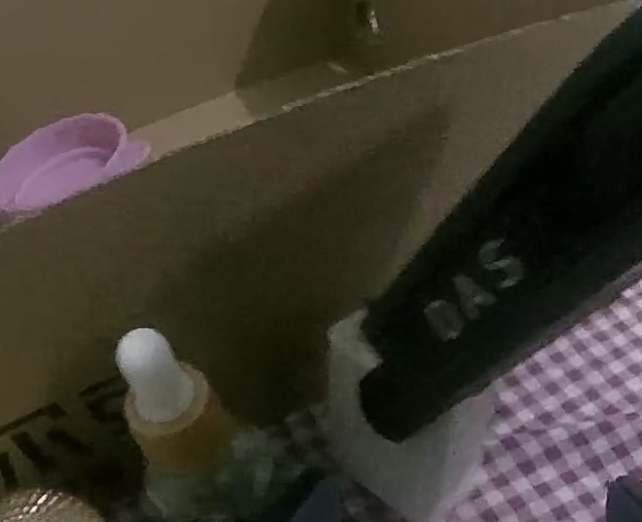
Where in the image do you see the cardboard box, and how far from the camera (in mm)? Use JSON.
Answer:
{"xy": [275, 222], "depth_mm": 180}

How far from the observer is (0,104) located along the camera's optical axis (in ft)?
1.070

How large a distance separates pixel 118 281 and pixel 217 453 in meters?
0.047

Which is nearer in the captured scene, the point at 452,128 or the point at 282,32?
the point at 452,128

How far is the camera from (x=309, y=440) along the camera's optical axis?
0.739 feet

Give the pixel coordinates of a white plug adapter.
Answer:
(411, 466)

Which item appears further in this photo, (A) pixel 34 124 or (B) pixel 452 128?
(A) pixel 34 124

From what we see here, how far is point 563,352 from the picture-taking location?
0.239 metres

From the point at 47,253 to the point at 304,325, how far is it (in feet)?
0.264

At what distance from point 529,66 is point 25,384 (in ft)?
0.502

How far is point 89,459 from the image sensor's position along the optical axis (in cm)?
20.2

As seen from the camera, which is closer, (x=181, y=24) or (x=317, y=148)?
(x=317, y=148)

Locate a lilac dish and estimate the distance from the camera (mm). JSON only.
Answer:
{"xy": [65, 164], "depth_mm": 334}

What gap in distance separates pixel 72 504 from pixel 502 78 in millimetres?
161

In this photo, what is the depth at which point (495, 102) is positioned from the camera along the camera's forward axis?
0.186 meters

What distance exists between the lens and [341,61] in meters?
0.382

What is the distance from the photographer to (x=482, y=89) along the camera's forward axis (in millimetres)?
182

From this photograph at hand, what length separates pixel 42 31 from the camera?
1.035 feet

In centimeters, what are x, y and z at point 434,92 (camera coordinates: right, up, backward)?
(2.7, 4.2, -17.6)

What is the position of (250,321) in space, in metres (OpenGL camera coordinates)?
(-0.019, -0.016, -0.199)
